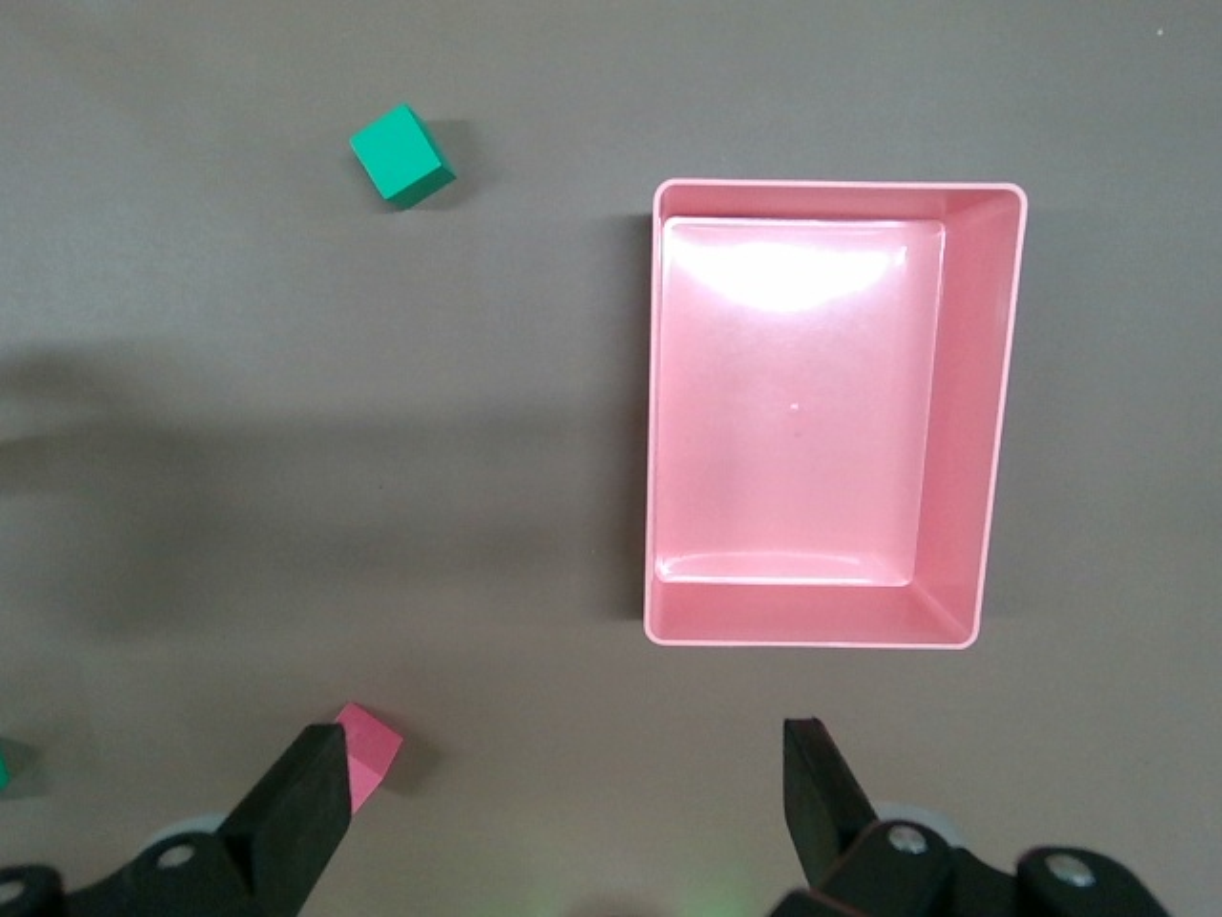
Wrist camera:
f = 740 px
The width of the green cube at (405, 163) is 5.2 cm.
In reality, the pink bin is 25.4 cm wide.
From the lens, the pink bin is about 58.1 cm away.
